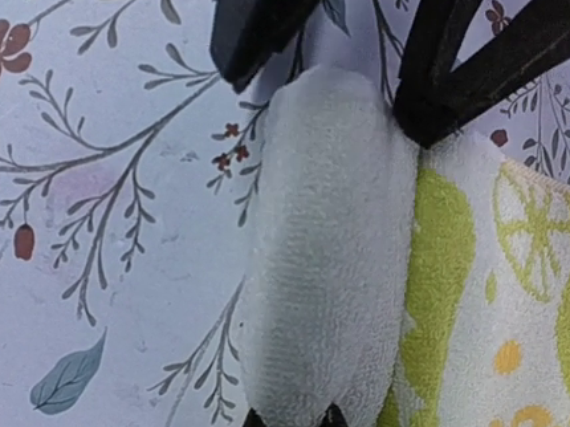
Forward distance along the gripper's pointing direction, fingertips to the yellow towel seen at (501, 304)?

approx. 3.4 cm

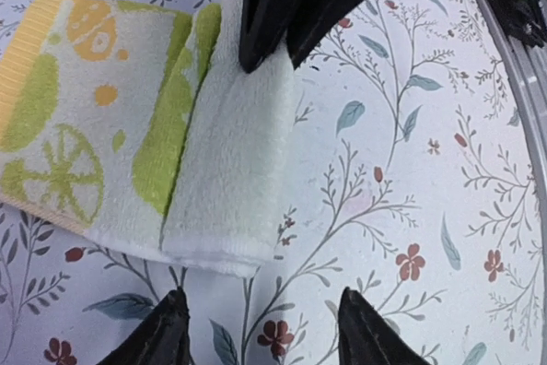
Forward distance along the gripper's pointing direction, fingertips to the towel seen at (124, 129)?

approx. 5.8 cm

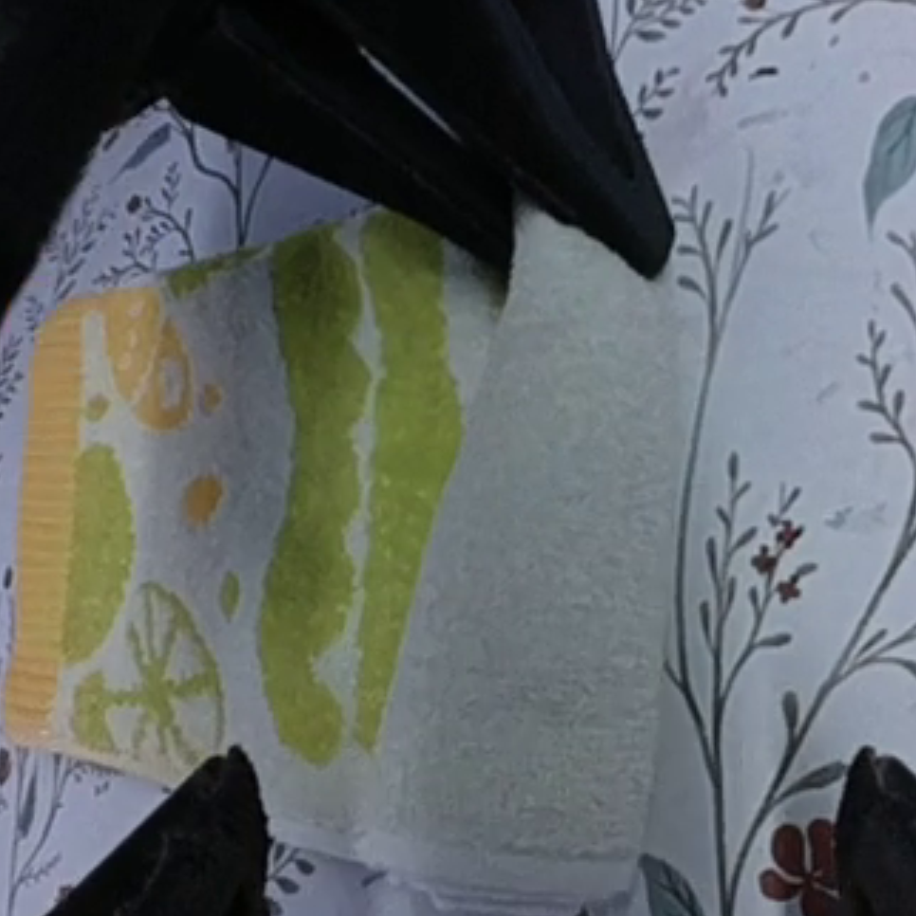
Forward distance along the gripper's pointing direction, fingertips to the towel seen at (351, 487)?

approx. 8.2 cm

